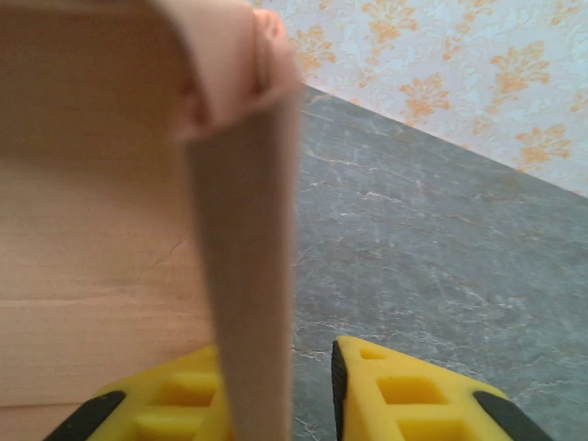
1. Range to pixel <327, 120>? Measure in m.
Roughly 0.389 m
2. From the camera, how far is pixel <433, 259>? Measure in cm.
Roughly 28.7 cm
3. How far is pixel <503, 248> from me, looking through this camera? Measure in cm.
Roughly 32.0 cm
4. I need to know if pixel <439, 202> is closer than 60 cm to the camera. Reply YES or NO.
YES
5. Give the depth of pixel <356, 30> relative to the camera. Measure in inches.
Roughly 15.2 in
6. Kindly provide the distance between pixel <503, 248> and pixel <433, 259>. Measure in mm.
Roughly 83 mm
